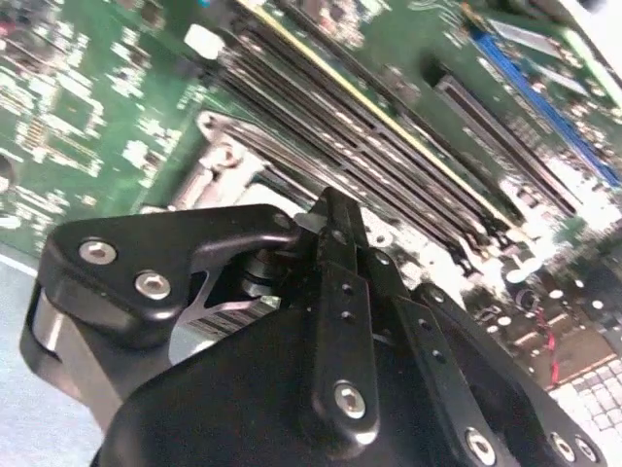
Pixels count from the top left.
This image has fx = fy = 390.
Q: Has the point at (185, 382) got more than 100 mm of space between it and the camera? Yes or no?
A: no
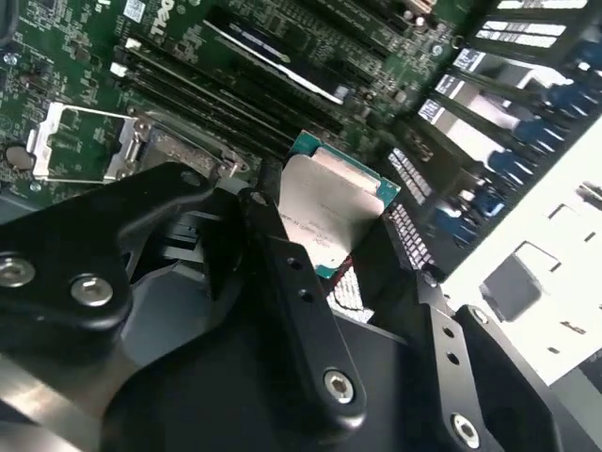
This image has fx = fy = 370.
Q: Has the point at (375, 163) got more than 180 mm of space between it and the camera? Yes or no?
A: yes
